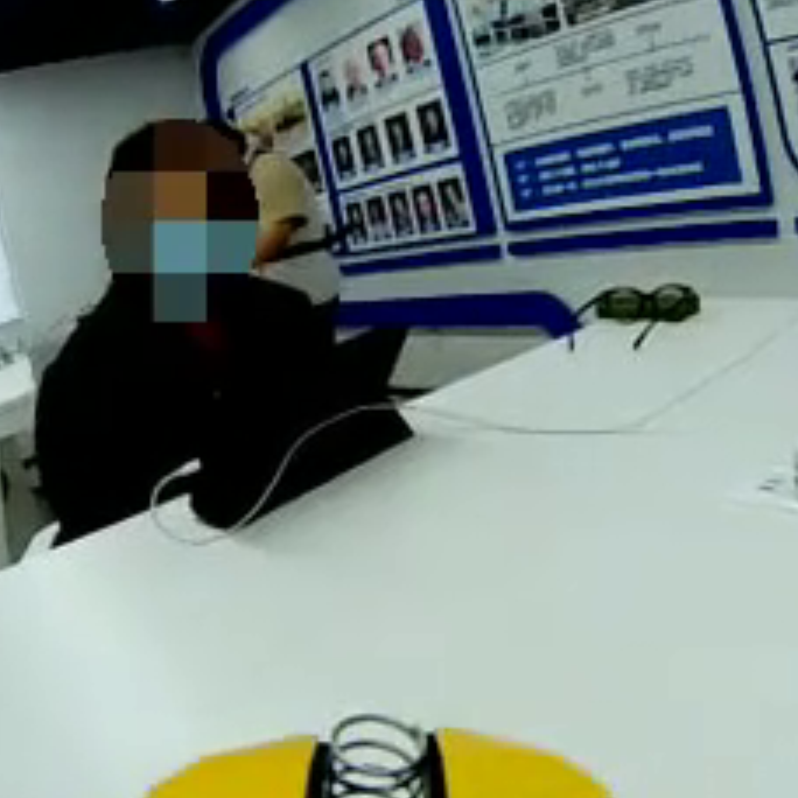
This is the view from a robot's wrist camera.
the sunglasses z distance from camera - 98 centimetres
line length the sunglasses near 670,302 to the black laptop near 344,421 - 55 centimetres
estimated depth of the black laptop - 70 centimetres
